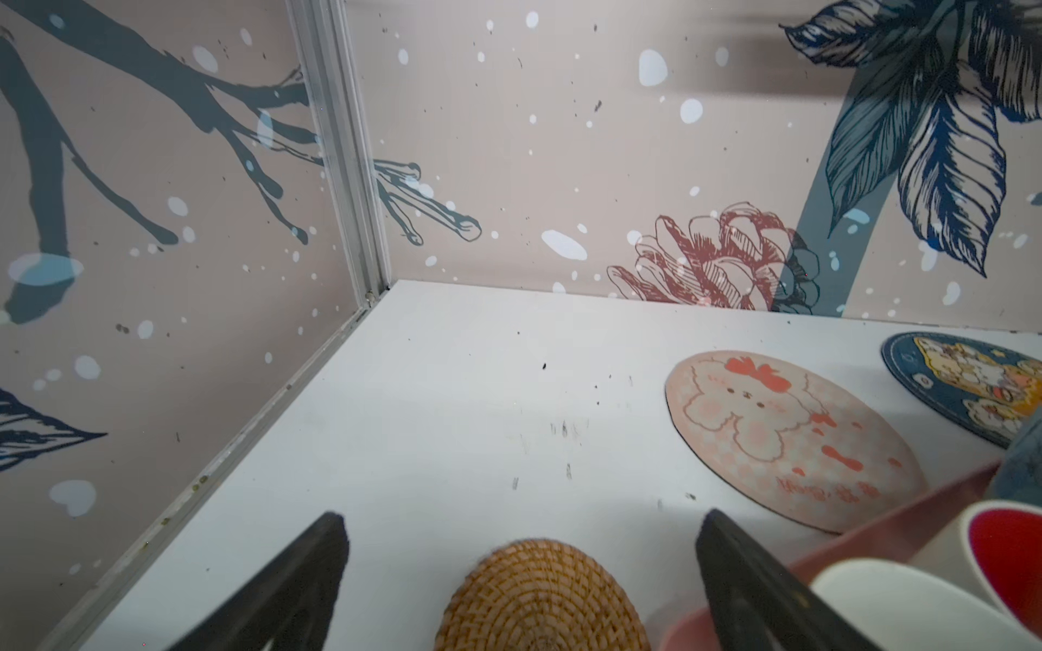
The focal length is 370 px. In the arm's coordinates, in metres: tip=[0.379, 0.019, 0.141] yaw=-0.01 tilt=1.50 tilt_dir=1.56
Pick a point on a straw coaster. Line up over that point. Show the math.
Straw coaster: pixel (540, 600)
Going straight down, the gripper lands: below the image
Gap right in the image ~ 0.015 m
Gap up in the image ~ 0.041 m
Image right, in the arm's axes = (cos(yaw), sin(yaw)) = (cos(-0.01), sin(-0.01)) = (1.000, -0.010)
Image up, in the arm's axes = (-sin(yaw), cos(yaw)) = (0.010, 1.000)
Move = gap right * image right + gap up * image up = 0.015 * (1.000, -0.010) + 0.041 * (0.010, 1.000) = (0.015, 0.041) m
Target = tip + move = (0.379, 0.019) + (0.015, 0.041) = (0.394, 0.060) m
Length of the move = sqrt(0.015**2 + 0.041**2) = 0.044 m
Lined up already (within 0.02 m)? 0.044 >= 0.02, so no
